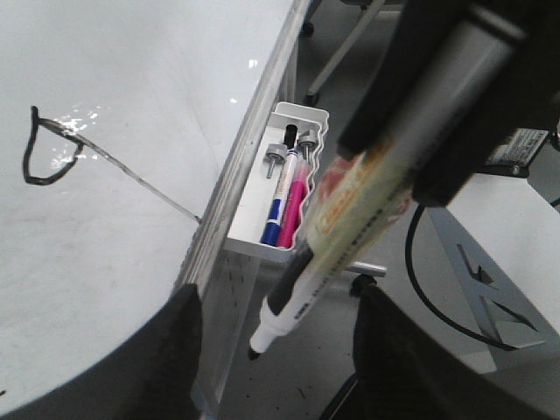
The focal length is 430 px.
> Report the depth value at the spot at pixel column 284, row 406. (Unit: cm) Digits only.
102.8
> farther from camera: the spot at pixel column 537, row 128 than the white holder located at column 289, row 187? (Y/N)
N.
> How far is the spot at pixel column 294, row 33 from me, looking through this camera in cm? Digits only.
42.5
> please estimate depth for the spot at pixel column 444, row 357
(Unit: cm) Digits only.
8.1
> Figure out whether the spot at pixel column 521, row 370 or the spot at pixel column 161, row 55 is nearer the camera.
spot at pixel column 161, row 55
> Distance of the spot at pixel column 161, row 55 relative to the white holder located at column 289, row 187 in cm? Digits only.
25.0
